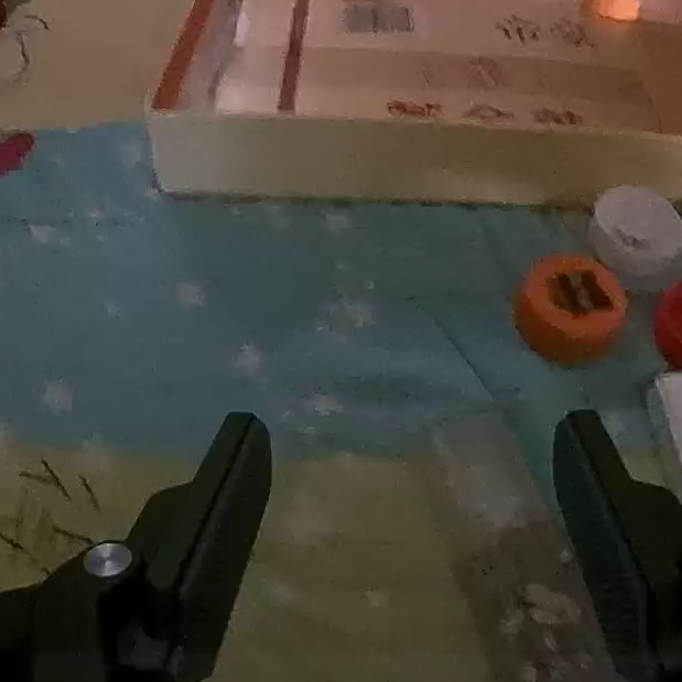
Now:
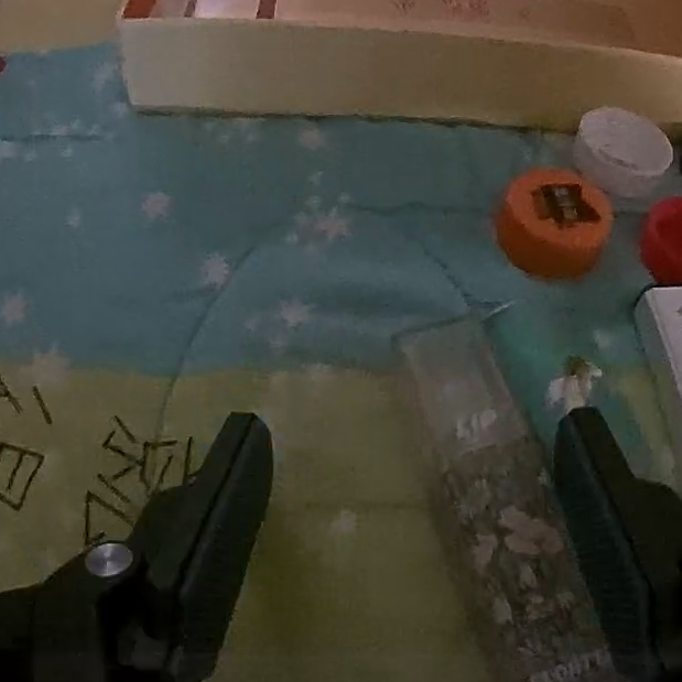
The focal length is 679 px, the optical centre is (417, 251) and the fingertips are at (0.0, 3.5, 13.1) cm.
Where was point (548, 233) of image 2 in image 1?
[564, 321]
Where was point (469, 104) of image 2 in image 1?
[490, 185]
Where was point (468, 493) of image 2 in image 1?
[497, 570]
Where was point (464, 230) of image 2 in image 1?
[485, 317]
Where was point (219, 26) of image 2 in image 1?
[246, 120]
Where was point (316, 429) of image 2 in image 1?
[348, 514]
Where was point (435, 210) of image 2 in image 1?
[457, 297]
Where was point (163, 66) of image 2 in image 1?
[190, 153]
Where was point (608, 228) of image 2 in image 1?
[622, 311]
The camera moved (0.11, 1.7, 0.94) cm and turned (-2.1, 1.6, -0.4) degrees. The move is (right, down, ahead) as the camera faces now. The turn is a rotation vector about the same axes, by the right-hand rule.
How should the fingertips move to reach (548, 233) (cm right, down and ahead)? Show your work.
Match in image 1: (564, 321)
Lens distortion: small
With the camera's turn undone = (564, 321) rotated by (2.1, -1.6, 0.4) degrees = (543, 297)
Disparity in y = 297 - 233 = 64 px
Pixels from centre = 297 - 251 = 46 px
Depth = (focal length * move down - pixels from centre * move ahead) / disparity = (679 * 1.7 - 46 * 0.94) / 64 = (1154.3 - 43.24) / 64 = 1111.06 / 64 = 17.4 cm
Right of the camera = (x - centre x) * depth / focal length = (548 - 417) * 17.4 / 679 = 3.4 cm
Down from the camera = (y - centre y) * depth / focal length = (233 - 251) * 17.4 / 679 = -0.5 cm
From the fingertips = (right, down, depth) - fingertips = (3.4, -0.5, 17.4) - (0.0, 3.5, 13.1) = (3.4, -4.0, 4.3) cm
Would closing now pinch that exact spot? no
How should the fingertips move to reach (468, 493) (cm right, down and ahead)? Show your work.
Match in image 1: (497, 570)
Lens distortion: too large to triangulate
Estimated depth ≈ 12.1 cm
Right of the camera ≈ 1.0 cm
Down from the camera ≈ 4.5 cm
From the fingertips = (right, down, depth) - fingertips = (1.0, 4.5, 12.1) - (0.0, 3.5, 13.1) = (1.0, 1.0, -1.0) cm
Would closing now pinch that exact spot? yes
